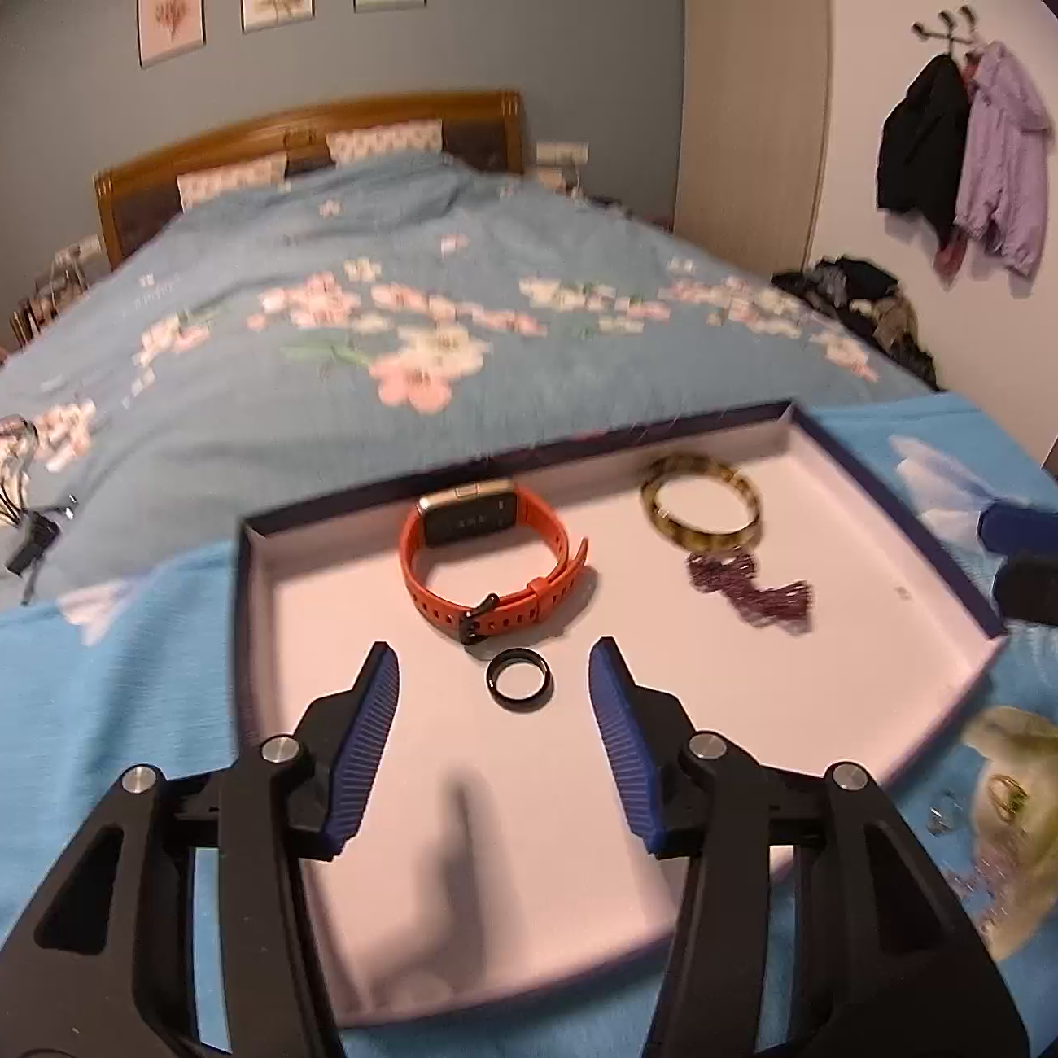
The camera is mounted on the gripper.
> Quick check: width of the orange watch? (in mm)
66 mm
> Between the orange watch and the tray, which is nearer the lens?
The tray
